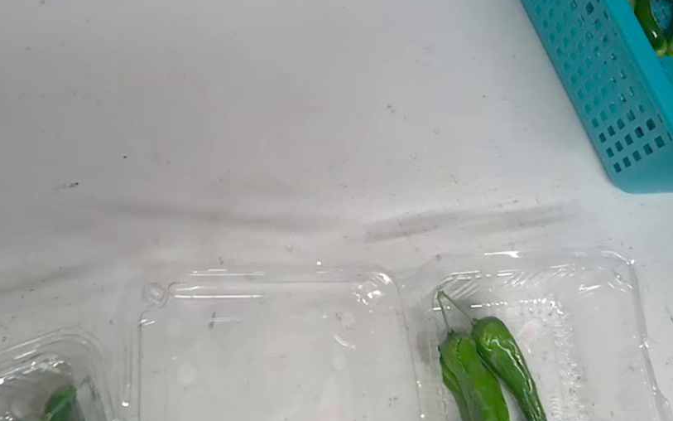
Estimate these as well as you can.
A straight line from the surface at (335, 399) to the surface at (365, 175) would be 0.126m long.
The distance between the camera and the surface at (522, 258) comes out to 0.351m.
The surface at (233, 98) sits 0.349m from the camera.
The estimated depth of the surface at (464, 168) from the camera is 0.360m.
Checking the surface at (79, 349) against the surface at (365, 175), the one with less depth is the surface at (79, 349).
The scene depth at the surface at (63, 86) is 0.335m.
